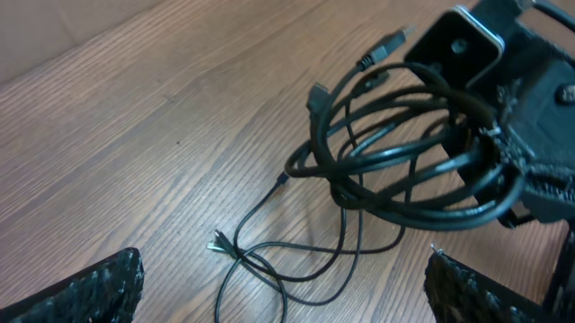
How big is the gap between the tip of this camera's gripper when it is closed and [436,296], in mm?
48

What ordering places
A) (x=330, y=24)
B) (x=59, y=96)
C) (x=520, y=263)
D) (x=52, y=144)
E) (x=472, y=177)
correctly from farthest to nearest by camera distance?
1. (x=330, y=24)
2. (x=520, y=263)
3. (x=59, y=96)
4. (x=52, y=144)
5. (x=472, y=177)

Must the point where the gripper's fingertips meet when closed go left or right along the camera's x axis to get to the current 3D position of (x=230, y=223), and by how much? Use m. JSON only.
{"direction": "left", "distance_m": 0.072}

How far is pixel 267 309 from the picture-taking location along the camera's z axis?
0.34 metres

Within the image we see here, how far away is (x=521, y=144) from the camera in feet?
0.34

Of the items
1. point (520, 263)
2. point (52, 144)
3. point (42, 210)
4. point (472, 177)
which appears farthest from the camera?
point (520, 263)

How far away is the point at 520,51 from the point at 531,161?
0.10m

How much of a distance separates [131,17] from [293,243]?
0.43 metres

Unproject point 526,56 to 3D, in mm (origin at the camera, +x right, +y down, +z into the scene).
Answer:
(135, -60, 164)

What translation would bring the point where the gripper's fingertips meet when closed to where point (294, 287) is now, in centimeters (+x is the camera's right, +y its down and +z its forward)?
(0.8, 12.0, 26.0)

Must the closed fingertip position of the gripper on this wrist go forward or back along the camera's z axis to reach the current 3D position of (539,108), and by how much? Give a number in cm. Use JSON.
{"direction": "forward", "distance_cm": 2.3}

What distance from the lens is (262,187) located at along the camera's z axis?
0.40 metres

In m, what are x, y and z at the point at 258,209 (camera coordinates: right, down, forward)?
(-0.040, 0.062, 0.384)

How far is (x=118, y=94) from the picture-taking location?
1.342 feet

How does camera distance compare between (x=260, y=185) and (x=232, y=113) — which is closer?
(x=260, y=185)

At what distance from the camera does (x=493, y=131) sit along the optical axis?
10.4 centimetres

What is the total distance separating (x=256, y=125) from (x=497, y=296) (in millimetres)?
387

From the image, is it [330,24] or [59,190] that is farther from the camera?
[330,24]

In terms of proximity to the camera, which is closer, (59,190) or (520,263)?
(59,190)

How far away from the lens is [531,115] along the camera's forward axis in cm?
11.5

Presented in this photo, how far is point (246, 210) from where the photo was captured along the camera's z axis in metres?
0.38

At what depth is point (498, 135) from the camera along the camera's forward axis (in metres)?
0.10

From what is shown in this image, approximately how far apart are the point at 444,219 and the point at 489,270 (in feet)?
1.34

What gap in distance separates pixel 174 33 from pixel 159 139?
0.19m

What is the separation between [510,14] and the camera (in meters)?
0.16

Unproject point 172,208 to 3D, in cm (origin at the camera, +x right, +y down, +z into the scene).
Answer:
(-14.5, 5.8, 36.4)

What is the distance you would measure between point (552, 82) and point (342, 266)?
304 millimetres
